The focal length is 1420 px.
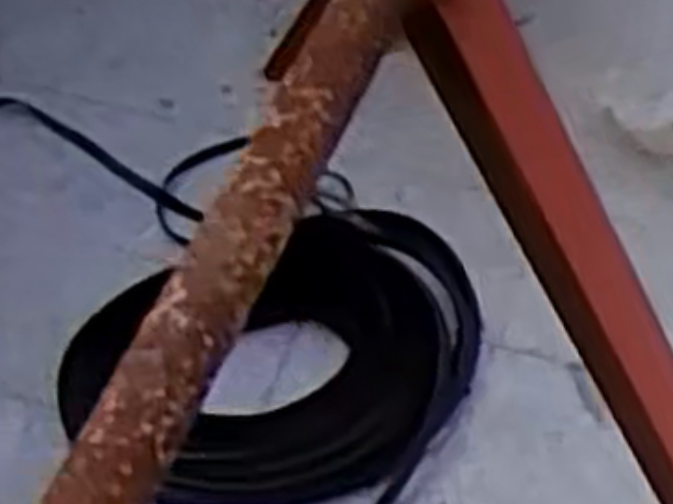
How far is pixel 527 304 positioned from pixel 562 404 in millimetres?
169

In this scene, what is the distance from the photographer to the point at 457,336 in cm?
205.4

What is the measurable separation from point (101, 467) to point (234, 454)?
4.193 feet

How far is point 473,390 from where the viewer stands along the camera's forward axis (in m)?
2.015

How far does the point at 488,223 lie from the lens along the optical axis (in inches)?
85.63

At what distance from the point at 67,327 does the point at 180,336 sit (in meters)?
1.553

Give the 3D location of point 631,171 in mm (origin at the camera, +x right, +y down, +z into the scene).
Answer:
(467, -127, 2228)

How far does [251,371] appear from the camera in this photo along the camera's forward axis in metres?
2.053

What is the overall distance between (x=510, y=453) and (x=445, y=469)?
93 mm

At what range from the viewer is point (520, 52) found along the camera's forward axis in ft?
3.604

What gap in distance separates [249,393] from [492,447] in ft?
1.154

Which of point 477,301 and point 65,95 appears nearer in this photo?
point 477,301

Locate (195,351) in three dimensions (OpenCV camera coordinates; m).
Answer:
(-0.073, 0.051, 0.742)

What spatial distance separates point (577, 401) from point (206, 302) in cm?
133.8

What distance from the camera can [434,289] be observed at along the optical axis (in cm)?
208.8

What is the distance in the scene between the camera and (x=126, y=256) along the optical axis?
2303 millimetres

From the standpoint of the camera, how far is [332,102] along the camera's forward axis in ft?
2.847

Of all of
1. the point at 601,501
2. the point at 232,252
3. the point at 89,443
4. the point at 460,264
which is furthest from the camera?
the point at 460,264

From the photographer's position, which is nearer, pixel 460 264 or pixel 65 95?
pixel 460 264

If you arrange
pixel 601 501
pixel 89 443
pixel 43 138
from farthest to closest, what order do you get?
1. pixel 43 138
2. pixel 601 501
3. pixel 89 443

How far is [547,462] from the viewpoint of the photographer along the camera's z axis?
6.406 ft

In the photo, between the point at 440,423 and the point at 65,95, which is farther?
the point at 65,95

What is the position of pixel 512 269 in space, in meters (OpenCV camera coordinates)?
(0.263, 0.026, 2.115)
